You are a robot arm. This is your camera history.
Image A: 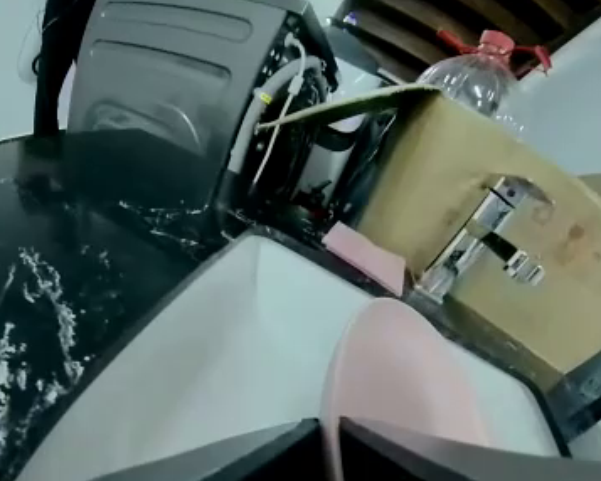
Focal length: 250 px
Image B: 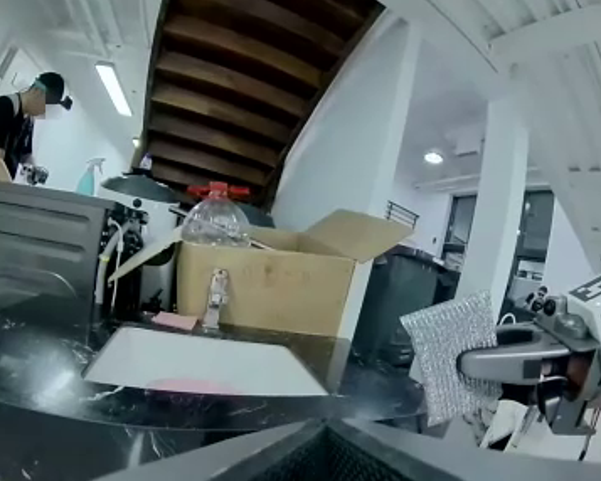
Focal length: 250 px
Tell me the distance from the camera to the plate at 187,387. Close to 34.8 centimetres.
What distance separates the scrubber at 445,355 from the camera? About 19.8 centimetres.
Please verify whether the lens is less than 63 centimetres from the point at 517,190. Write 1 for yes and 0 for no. 0
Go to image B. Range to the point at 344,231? Its depth is about 113.1 centimetres.
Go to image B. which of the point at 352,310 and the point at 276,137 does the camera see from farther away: The more distant is the point at 276,137.
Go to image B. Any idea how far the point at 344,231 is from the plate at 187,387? Roughly 91.2 centimetres.
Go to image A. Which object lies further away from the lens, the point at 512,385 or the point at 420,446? The point at 512,385 is deeper.
